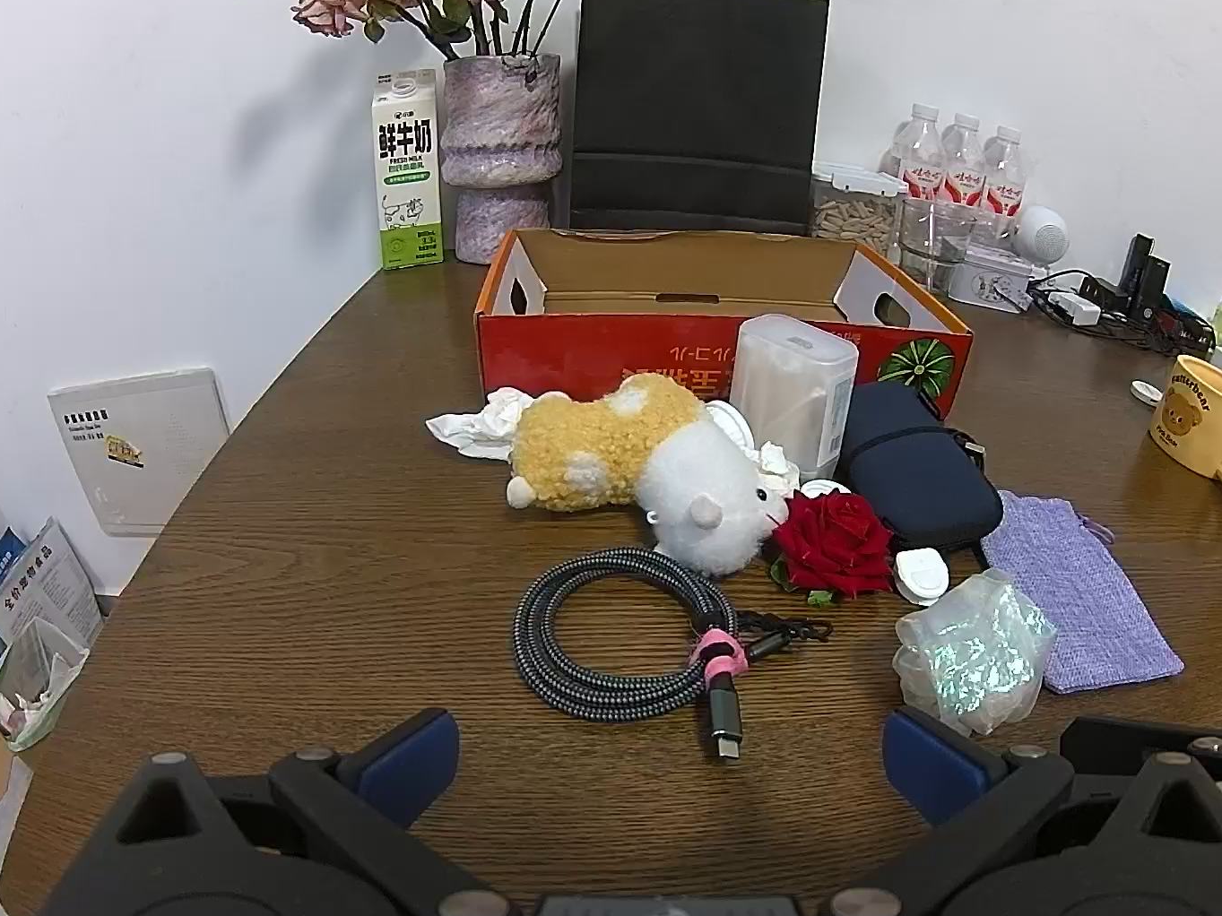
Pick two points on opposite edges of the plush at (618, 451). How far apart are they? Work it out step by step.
Physical span ~ 13.7 cm
Opposite edges: (520, 417), (785, 509)
Span in pixels = sqrt((785 - 520)**2 + (509 - 417)**2) = 281 px
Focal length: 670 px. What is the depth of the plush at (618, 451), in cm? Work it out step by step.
Distance = focal length * physical span / span in pixels = 670 * 13.7 / 281 = 32.7 cm
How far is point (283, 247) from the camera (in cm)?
73.1
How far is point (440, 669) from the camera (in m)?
0.264
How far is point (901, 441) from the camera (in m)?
0.358
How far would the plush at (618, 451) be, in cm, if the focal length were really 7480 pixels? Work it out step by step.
Distance = focal length * physical span / span in pixels = 7480 * 13.7 / 281 = 364.7 cm
